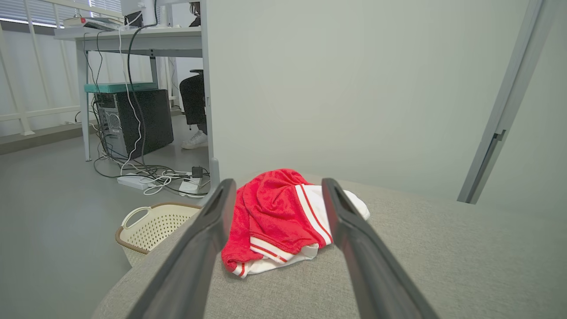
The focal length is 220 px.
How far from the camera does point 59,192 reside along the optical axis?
108.1 cm

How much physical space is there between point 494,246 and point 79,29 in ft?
5.391

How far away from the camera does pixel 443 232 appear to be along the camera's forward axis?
0.340 metres

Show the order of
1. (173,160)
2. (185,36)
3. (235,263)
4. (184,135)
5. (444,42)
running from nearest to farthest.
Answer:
(235,263) < (444,42) < (185,36) < (173,160) < (184,135)

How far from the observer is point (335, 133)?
762 millimetres

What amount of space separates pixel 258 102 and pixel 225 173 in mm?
348

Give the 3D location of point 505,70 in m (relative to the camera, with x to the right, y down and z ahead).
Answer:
(0.618, -0.244, 0.573)

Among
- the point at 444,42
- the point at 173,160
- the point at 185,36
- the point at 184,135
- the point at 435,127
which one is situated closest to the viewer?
the point at 444,42

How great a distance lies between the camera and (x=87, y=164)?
1.386m

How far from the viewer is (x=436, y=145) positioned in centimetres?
68.3

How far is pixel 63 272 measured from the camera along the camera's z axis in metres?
0.656

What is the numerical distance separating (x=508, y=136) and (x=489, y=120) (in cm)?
7.9

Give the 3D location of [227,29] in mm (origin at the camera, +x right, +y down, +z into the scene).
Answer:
(-195, -445, 751)

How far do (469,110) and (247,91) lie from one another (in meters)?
0.713

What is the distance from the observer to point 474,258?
28.8 centimetres

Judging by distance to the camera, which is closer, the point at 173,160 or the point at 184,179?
the point at 184,179

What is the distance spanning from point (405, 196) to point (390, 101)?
34.2cm

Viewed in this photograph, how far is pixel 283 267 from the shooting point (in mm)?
275

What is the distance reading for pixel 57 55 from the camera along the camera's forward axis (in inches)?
62.93

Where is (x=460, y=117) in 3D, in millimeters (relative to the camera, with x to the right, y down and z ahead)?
(533, -120, 640)

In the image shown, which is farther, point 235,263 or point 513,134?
point 513,134

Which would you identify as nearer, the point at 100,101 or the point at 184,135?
the point at 100,101

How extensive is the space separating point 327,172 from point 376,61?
1.312 feet
